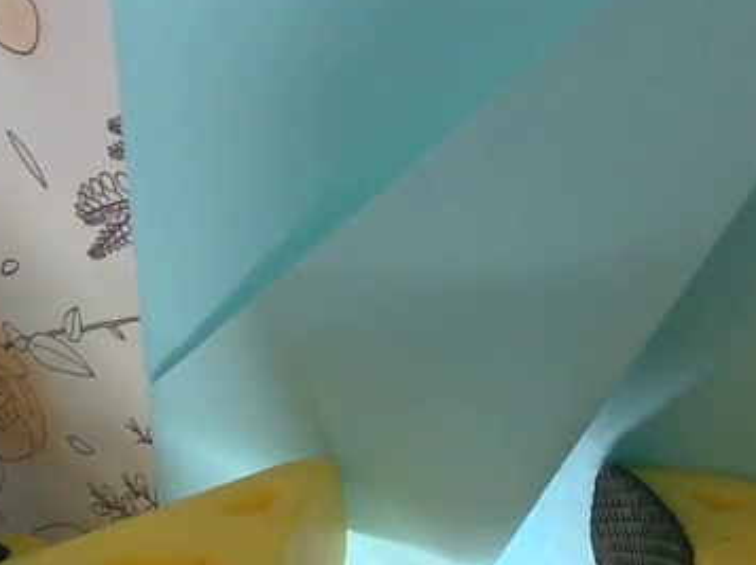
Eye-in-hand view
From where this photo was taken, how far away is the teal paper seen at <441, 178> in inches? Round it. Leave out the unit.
3
